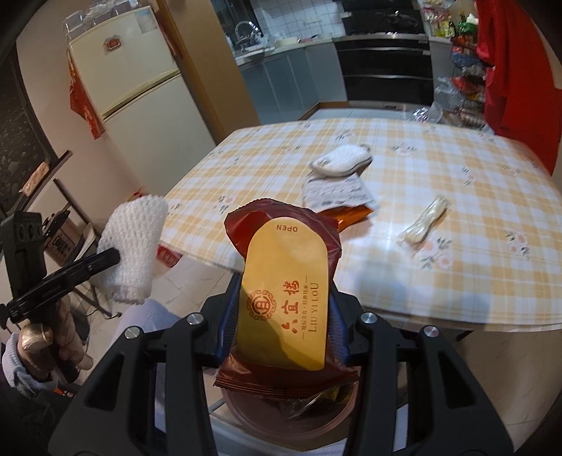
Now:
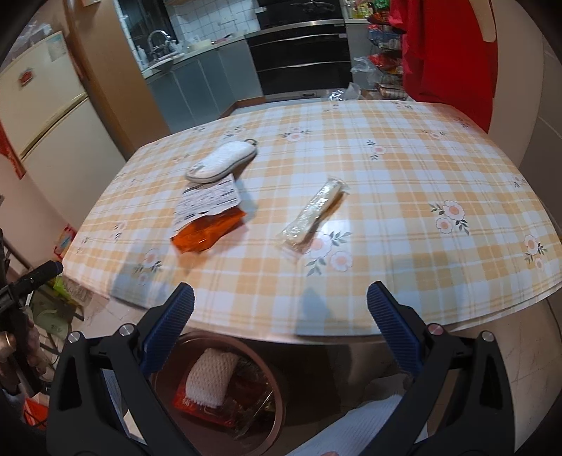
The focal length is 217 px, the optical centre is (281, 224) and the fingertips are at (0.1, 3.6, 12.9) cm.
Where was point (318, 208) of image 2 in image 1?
[431, 218]
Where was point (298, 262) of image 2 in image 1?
[414, 257]
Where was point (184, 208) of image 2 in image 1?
[314, 196]
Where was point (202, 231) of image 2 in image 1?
[335, 218]
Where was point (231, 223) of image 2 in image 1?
[359, 216]
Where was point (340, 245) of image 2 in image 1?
[444, 249]
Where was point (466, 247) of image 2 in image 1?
[526, 269]
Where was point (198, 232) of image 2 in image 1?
[333, 218]
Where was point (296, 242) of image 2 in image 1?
[414, 241]
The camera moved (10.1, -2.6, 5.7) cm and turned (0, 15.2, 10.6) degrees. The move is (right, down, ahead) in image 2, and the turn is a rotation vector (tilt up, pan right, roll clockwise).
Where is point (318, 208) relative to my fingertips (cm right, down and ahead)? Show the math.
Match in image 1: (431, 218)
Lens distortion: too large to triangulate
Depth by eye ≈ 27.7 cm
Right of the camera = (x - centre x) · depth / focal length = (318 - 281) · 27.7 / 217 = 4.7 cm
Down from the camera = (y - centre y) · depth / focal length = (208 - 224) · 27.7 / 217 = -2.0 cm
Offset = (right, down, depth) - fingertips = (4.7, -2.0, 27.7) - (0.1, 3.6, 12.9) = (4.6, -5.6, 14.8) cm
Is that point where the fingertips would close? no
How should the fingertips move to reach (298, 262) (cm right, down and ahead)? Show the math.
Match in image 1: (414, 257)
Lens distortion: too large to triangulate
Depth by eye ≈ 25.2 cm
Right of the camera = (x - centre x) · depth / focal length = (298 - 281) · 25.2 / 217 = 2.0 cm
Down from the camera = (y - centre y) · depth / focal length = (262 - 224) · 25.2 / 217 = 4.4 cm
Offset = (right, down, depth) - fingertips = (2.0, 4.4, 25.2) - (0.1, 3.6, 12.9) = (1.9, 0.8, 12.3) cm
Is that point where the fingertips would close? no
